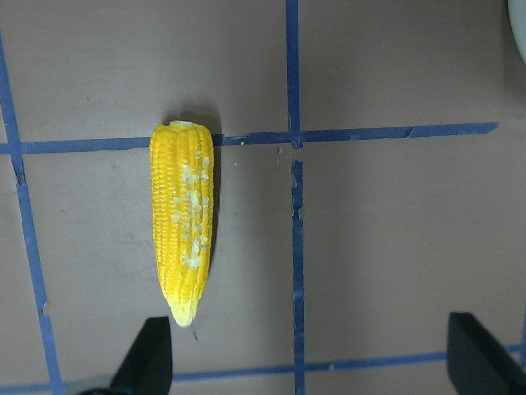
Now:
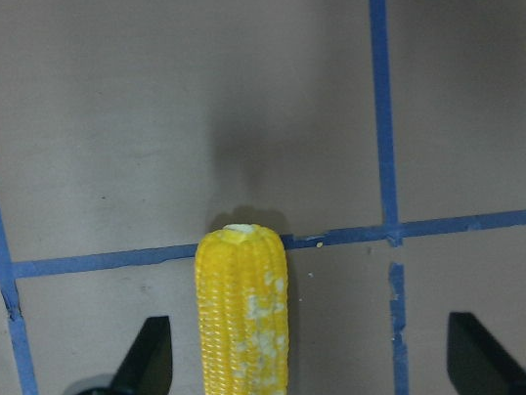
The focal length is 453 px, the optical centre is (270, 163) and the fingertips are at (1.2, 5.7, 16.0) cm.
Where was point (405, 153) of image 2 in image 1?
[307, 80]
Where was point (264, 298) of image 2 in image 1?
[194, 169]
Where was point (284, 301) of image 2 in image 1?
[209, 175]
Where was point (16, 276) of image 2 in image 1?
[23, 152]
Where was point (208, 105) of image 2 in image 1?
[166, 34]
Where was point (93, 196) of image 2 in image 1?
[80, 96]
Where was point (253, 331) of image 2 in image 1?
[185, 190]
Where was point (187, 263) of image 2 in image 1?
[146, 149]
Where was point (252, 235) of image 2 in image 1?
[189, 126]
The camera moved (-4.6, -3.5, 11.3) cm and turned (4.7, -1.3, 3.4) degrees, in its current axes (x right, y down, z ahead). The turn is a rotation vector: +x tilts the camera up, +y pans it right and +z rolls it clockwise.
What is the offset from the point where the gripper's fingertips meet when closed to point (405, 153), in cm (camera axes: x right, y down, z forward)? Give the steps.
In image 1: (307, 80)
Lens distortion: small
Without the rotation = (307, 80) rotated by (-4.7, 1.3, -3.4) degrees = (313, 115)
Disparity in x = 313 - 405 = -92 px
Pixels from centre = 313 - 270 = 43 px
Depth = (focal length * move right - pixels from centre * move ahead) / disparity = (453 * (-4.6) - 43 * 11.3) / (-92) = (-2083.8 - 485.9) / (-92) = -2569.7 / (-92) = 27.9 cm
Right of the camera = (x - centre x) * depth / focal length = (405 - 270) * 27.9 / 453 = 8.3 cm
Down from the camera = (y - centre y) * depth / focal length = (153 - 163) * 27.9 / 453 = -0.6 cm
Offset = (right, down, depth) - fingertips = (8.3, -0.6, 27.9) - (1.2, 5.7, 16.0) = (7.1, -6.3, 11.9) cm
Is that point where the fingertips would close? no
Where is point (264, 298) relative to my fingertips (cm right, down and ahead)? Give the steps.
In image 1: (194, 169)
Lens distortion: small
Without the rotation = (194, 169) rotated by (-4.7, 1.3, -3.4) degrees = (206, 210)
Disparity in y = 210 - 298 = -88 px
Pixels from centre = 210 - 163 = 47 px
Depth = (focal length * move down - pixels from centre * move ahead) / disparity = (453 * (-3.5) - 47 * 11.3) / (-88) = (-1585.5 - 531.1) / (-88) = -2116.6 / (-88) = 24.1 cm
Right of the camera = (x - centre x) * depth / focal length = (264 - 270) * 24.1 / 453 = -0.3 cm
Down from the camera = (y - centre y) * depth / focal length = (298 - 163) * 24.1 / 453 = 7.2 cm
Offset = (right, down, depth) - fingertips = (-0.3, 7.2, 24.1) - (1.2, 5.7, 16.0) = (-1.5, 1.5, 8.1) cm
Is that point where the fingertips would close? no
